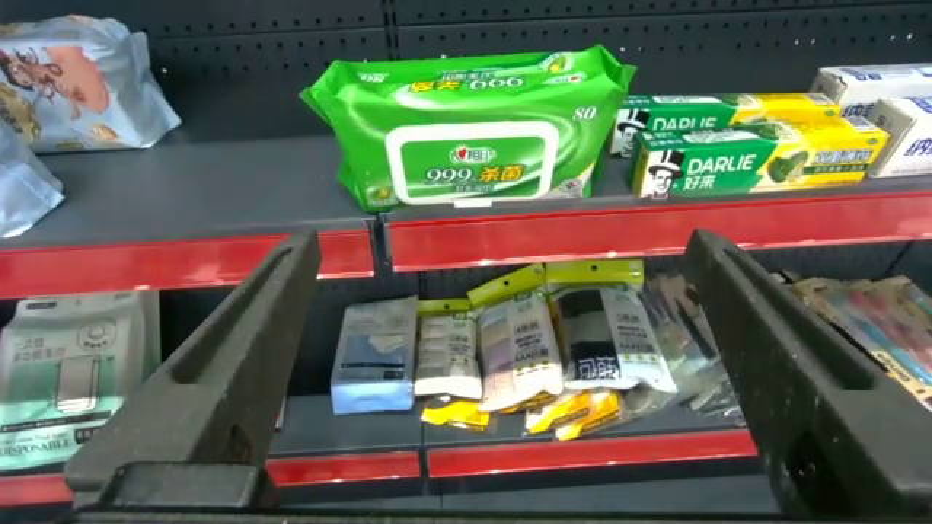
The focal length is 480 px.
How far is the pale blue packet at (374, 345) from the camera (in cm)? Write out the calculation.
Physical size ≈ 17.8 cm
Edge pixels: (371, 411), (376, 303)
Apparent size = √((376 − 371)² + (411 − 303)²) = 108 px
Depth = focal length × physical size / apparent size = 480 × 17.8 / 108 = 79.1 cm
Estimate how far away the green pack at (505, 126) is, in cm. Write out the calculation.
Physical size ≈ 18.7 cm
Edge pixels: (336, 137), (614, 120)
Apparent size = √((614 − 336)² + (137 − 120)²) = 279 px
Depth = focal length × physical size / apparent size = 480 × 18.7 / 279 = 32.2 cm
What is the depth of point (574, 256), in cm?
38.0
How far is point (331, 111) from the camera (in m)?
0.313
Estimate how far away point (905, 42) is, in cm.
60.0
